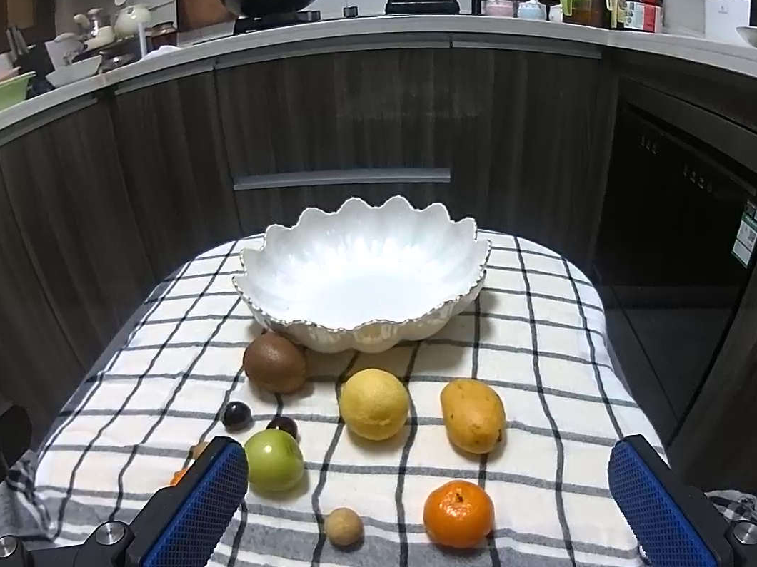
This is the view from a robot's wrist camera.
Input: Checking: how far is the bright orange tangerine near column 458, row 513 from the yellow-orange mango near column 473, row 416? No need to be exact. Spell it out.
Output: eighty-seven millimetres
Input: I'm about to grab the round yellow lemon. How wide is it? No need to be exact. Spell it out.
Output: fifty-six millimetres
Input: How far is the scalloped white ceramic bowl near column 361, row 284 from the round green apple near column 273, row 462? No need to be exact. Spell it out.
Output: two hundred ninety-four millimetres
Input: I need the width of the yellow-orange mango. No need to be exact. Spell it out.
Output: forty-seven millimetres
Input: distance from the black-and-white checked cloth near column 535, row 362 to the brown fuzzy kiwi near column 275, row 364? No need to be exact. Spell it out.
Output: two hundred forty-eight millimetres
